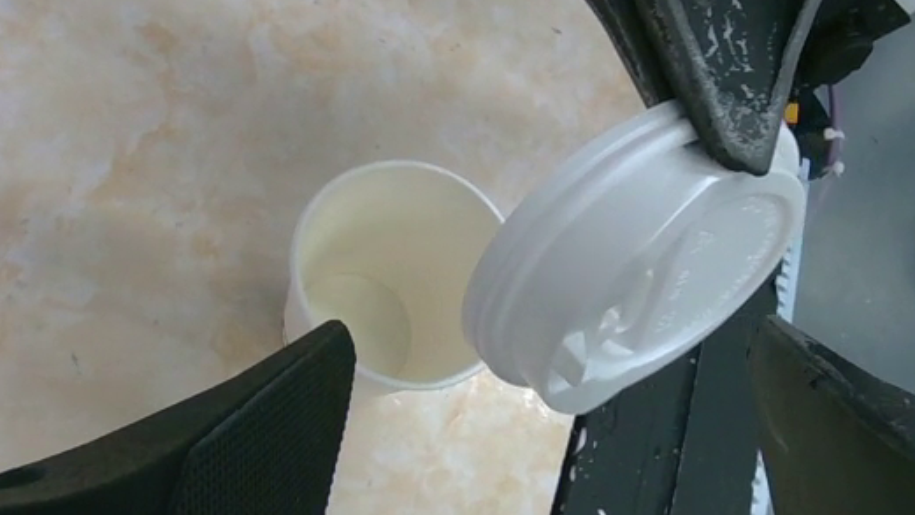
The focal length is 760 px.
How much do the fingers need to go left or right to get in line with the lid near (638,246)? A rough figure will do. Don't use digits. Seventeen millimetres right
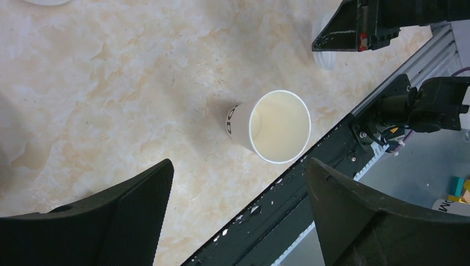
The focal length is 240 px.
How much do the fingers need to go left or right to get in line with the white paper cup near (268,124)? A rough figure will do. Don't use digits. Forty-six millimetres right
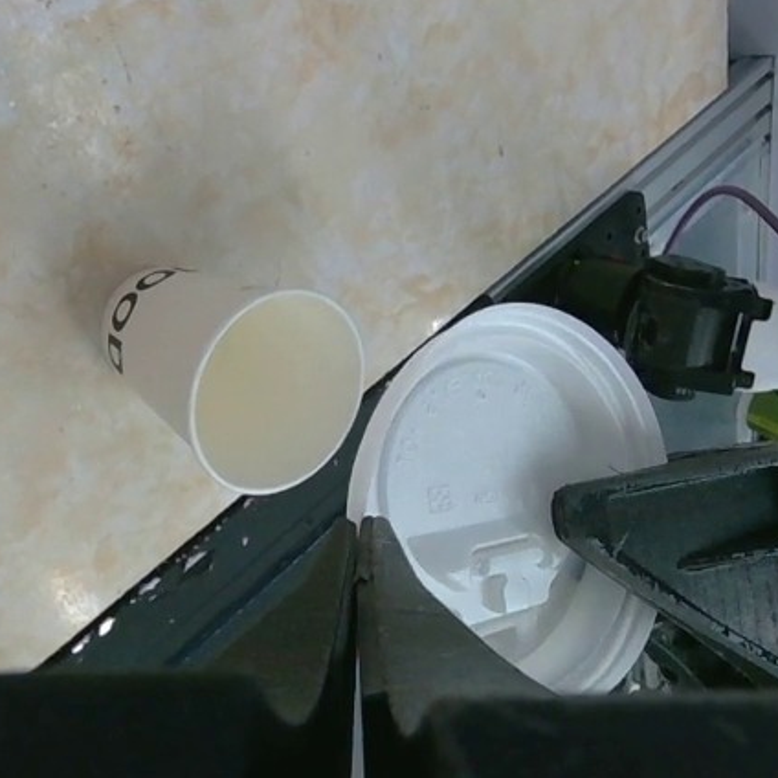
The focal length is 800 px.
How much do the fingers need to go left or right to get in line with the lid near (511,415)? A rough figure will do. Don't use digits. Thirty-four millimetres right
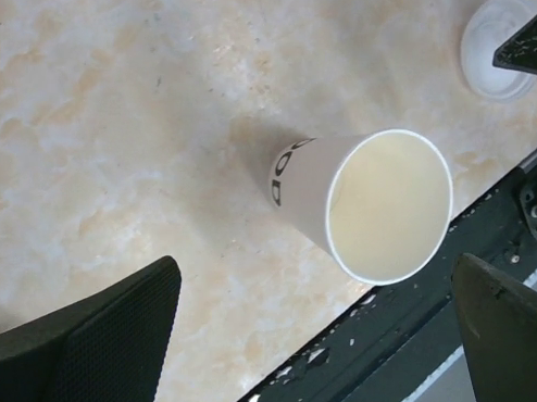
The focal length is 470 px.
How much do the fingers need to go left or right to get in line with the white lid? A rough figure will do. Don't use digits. One hundred seventy-three millimetres right
